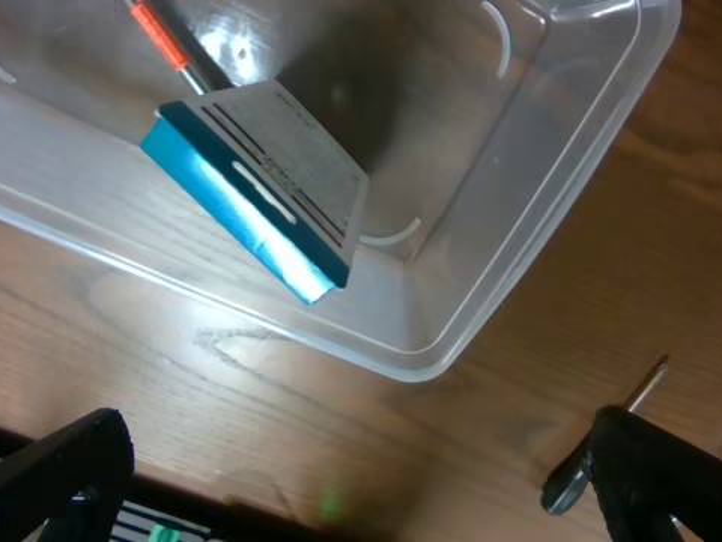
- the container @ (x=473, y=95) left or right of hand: right
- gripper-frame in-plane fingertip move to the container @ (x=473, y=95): right: 6.6 centimetres / up: 4.7 centimetres
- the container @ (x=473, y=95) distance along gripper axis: 21.1 centimetres
